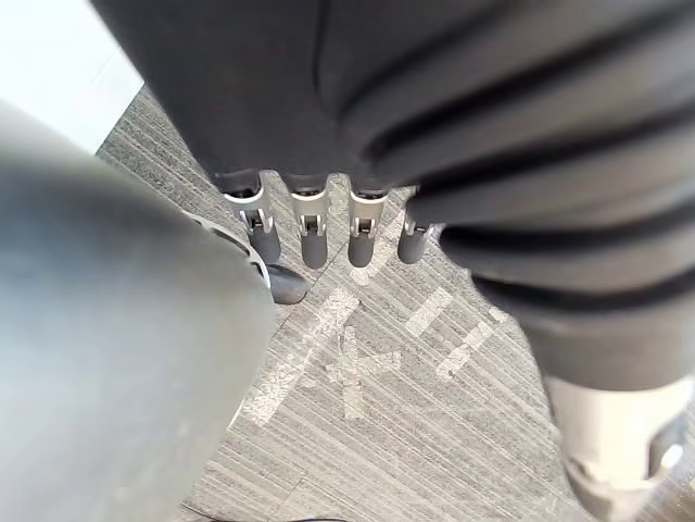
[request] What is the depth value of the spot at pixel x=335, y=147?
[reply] 7.8 cm
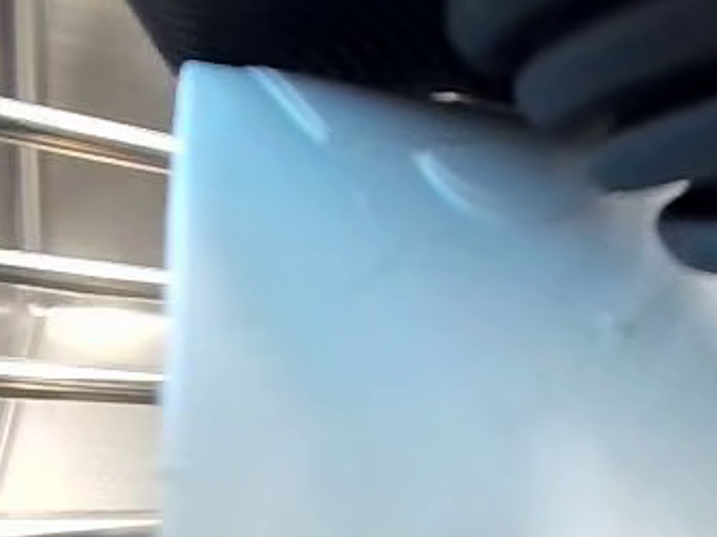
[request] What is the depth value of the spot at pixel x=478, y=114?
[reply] 7.9 cm
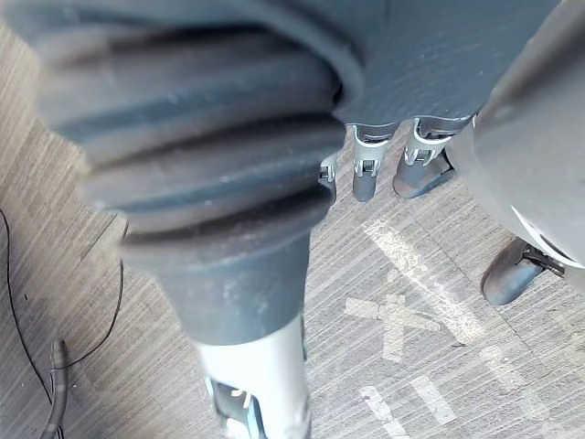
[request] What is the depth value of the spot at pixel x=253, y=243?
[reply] 5.2 cm
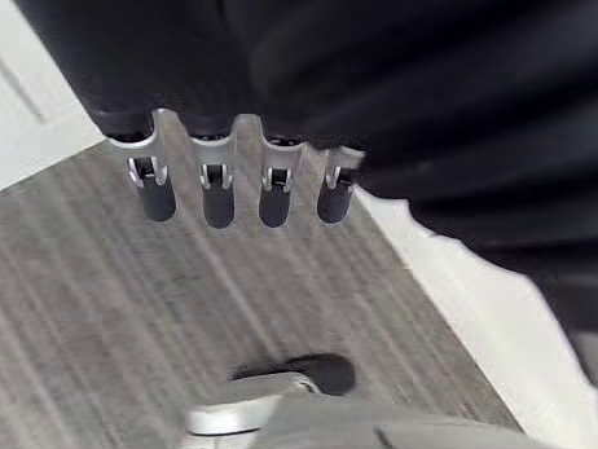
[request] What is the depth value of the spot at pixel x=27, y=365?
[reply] 52.8 cm
